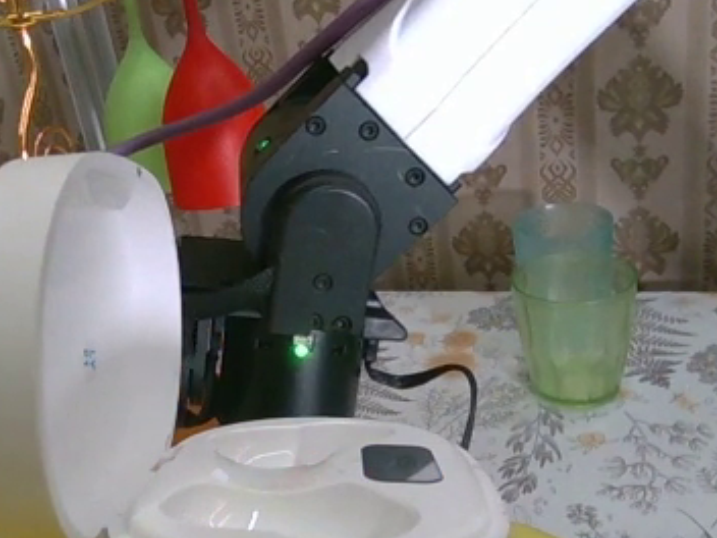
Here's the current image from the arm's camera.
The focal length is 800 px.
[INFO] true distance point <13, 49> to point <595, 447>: 63.2 cm
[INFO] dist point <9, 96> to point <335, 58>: 57.6 cm
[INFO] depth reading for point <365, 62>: 26.2 cm
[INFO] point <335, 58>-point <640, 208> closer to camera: point <335, 58>
